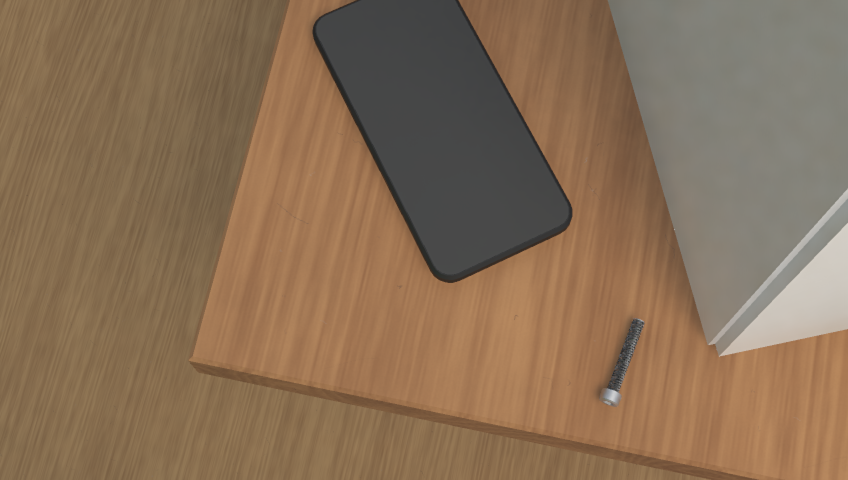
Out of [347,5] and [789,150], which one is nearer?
[789,150]

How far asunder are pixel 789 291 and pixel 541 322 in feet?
0.45

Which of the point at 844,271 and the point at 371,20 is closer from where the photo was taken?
the point at 844,271

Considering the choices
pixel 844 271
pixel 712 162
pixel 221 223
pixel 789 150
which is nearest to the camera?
pixel 789 150

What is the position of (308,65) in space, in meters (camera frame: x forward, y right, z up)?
(0.620, -0.057, 0.086)

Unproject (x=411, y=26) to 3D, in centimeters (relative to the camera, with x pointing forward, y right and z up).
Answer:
(61.7, -0.6, 10.5)

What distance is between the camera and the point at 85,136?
136.0 cm

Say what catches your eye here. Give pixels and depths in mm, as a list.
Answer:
- phone [442,132]: 600 mm

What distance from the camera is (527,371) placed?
1.876 feet

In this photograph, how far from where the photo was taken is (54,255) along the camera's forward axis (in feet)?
4.33

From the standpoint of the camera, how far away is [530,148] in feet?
1.96

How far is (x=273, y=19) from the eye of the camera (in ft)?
4.60

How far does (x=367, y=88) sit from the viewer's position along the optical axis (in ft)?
1.99

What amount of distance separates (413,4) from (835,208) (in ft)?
0.93

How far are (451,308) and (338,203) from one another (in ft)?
0.24

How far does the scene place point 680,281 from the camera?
0.58m

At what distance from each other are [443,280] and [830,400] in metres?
0.18

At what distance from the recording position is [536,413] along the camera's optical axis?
22.27 inches
